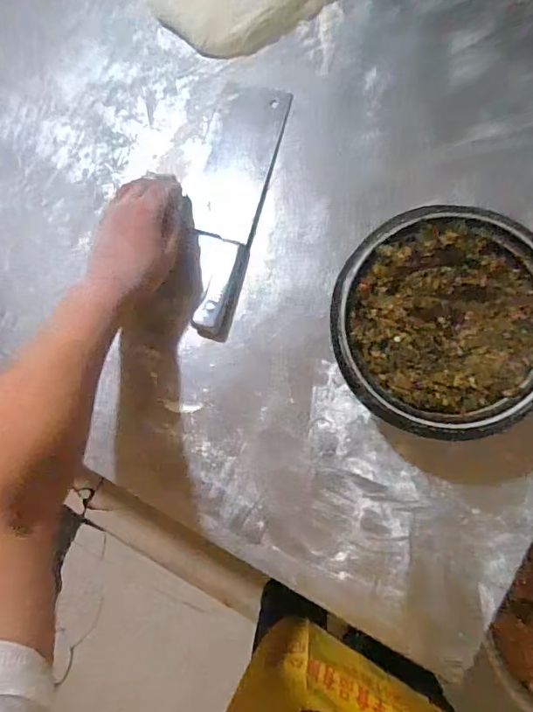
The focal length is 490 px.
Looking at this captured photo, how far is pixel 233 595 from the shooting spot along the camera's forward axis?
4.126 ft

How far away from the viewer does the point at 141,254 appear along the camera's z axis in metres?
0.456

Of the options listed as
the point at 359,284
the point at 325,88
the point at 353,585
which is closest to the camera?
the point at 359,284

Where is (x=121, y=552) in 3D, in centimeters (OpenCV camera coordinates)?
(-38.7, 52.5, 132.2)

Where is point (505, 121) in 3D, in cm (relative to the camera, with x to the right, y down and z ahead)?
(24.8, -24.4, 51.3)

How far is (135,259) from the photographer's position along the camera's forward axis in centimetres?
45.3

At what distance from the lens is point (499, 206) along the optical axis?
19.98 inches

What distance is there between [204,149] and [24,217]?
8.76 inches

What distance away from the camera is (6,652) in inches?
8.92

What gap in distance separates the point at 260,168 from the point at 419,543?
41.7 cm

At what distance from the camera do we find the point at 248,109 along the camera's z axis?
1.766ft

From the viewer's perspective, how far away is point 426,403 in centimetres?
41.4

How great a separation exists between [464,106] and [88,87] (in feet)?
1.366

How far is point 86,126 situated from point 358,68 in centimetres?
30.9

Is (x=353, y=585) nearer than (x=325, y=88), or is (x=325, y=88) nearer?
(x=353, y=585)

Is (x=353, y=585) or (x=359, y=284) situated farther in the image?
(x=353, y=585)

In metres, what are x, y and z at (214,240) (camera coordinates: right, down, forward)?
(-0.056, -0.123, 0.528)

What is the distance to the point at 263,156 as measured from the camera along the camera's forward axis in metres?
0.528

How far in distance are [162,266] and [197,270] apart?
0.059m

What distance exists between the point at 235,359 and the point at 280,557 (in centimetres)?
20.3

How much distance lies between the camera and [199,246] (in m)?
0.532

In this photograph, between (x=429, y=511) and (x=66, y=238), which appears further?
(x=66, y=238)

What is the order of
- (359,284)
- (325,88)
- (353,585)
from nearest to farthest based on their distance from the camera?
(359,284), (353,585), (325,88)
